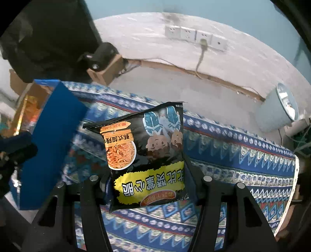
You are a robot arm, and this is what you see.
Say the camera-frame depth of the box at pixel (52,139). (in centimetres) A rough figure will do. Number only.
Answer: 18
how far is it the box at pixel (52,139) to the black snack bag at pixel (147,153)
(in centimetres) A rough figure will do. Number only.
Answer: 22
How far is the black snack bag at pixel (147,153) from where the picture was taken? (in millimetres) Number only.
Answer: 86
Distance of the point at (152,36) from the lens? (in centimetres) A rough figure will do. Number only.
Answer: 57
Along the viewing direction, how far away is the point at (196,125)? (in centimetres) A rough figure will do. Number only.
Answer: 20
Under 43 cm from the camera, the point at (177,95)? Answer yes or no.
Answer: No
